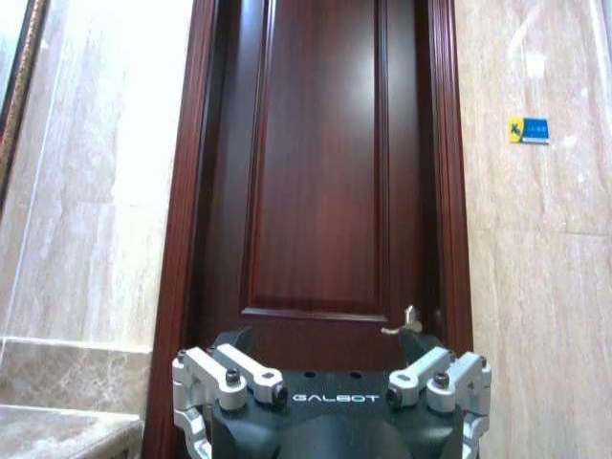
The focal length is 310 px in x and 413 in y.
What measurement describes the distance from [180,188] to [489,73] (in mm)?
982

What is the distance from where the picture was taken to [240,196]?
38.11 inches

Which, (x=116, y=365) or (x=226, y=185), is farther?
(x=226, y=185)

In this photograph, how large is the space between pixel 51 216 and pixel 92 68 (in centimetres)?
37.0

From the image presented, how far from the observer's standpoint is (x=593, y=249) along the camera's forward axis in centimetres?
88.0

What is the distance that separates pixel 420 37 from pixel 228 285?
904mm

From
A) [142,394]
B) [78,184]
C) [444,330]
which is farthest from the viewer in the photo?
[78,184]

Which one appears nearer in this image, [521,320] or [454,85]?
[521,320]

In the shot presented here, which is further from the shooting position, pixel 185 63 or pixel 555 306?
pixel 185 63

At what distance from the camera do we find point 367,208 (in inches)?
38.67

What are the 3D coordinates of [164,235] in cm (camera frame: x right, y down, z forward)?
(-40.8, 0.6, 85.9)

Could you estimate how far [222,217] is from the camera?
0.952 m

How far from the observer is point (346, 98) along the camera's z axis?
3.448ft

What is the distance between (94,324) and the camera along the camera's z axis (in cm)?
80.1

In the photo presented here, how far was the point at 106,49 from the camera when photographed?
97.7 cm

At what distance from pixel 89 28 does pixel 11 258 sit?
0.579 m

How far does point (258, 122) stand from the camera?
3.342ft

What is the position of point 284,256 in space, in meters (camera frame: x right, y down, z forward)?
(-0.081, 0.055, 0.941)

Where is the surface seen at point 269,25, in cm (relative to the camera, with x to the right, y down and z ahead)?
(-14.8, -55.0, 109.0)

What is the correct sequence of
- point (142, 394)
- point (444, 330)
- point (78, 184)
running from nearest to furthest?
point (142, 394), point (444, 330), point (78, 184)

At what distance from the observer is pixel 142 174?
2.937 ft

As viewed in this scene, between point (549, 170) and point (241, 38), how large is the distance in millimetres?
1036

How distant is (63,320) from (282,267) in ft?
1.924
